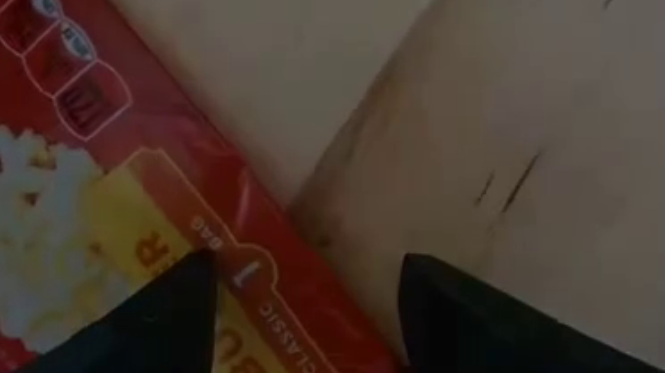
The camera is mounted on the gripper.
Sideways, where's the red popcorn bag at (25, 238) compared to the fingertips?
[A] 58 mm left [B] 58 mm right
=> A
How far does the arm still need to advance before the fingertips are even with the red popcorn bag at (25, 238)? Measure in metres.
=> 0.010 m
